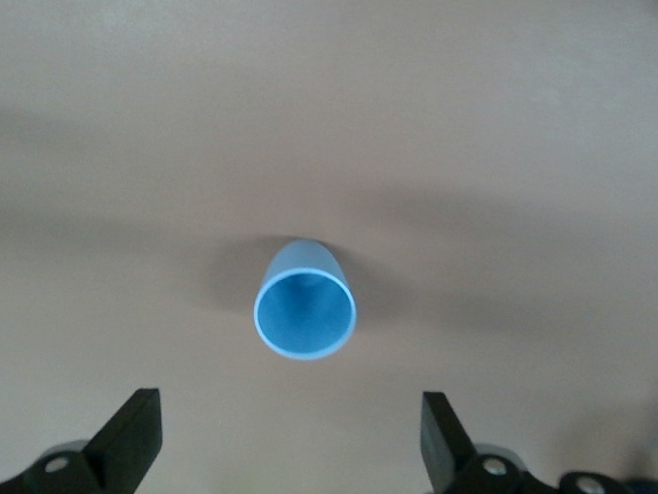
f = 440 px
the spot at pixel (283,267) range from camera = 352 mm
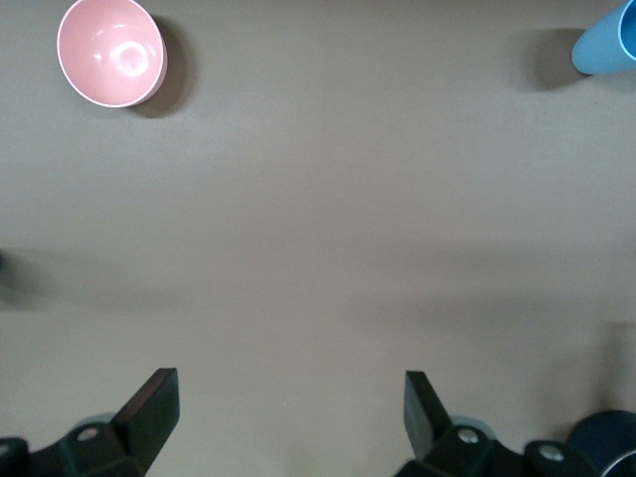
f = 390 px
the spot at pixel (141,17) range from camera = 485 mm
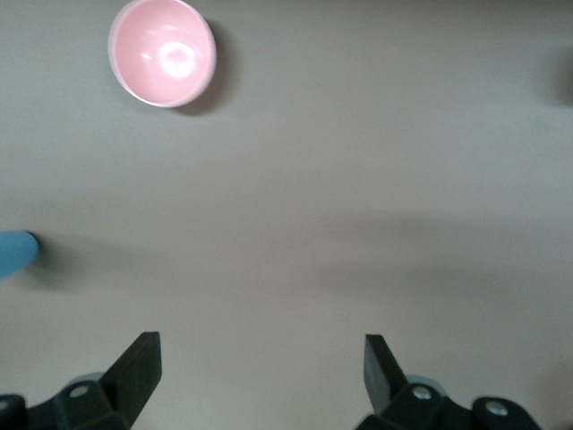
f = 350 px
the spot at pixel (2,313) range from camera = 594 mm
